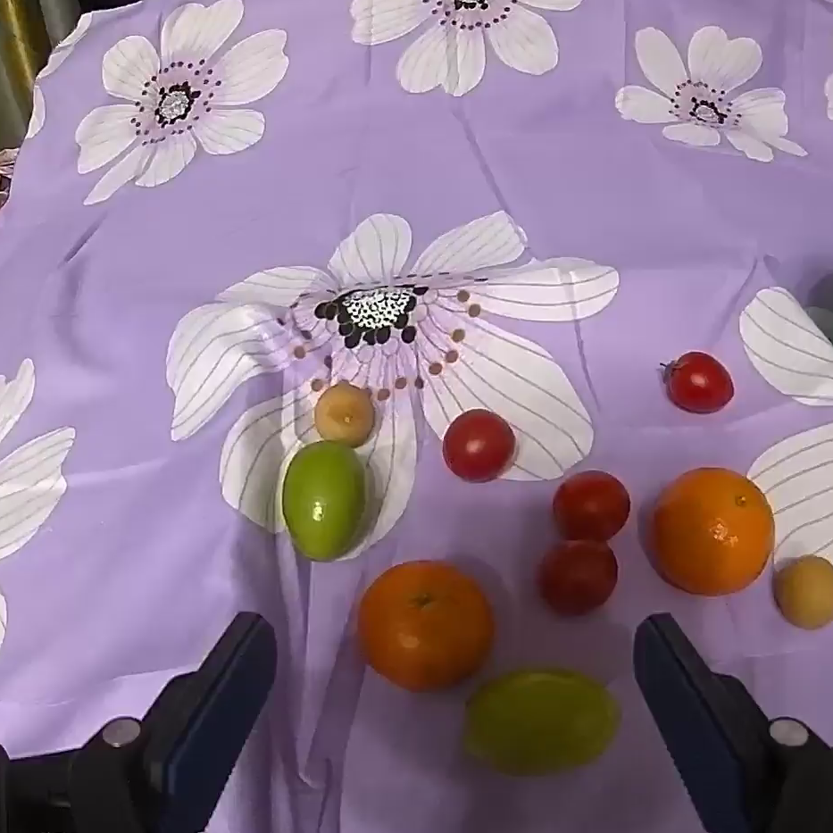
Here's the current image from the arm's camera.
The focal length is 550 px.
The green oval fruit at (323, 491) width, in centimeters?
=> 3.0 centimeters
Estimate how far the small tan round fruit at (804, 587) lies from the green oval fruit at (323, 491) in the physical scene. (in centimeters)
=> 18.0 centimeters
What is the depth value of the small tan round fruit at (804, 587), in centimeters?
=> 17.0 centimeters
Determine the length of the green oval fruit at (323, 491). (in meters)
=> 0.044 meters
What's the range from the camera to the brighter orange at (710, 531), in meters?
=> 0.169 meters
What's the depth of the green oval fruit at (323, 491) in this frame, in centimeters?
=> 19.1 centimeters
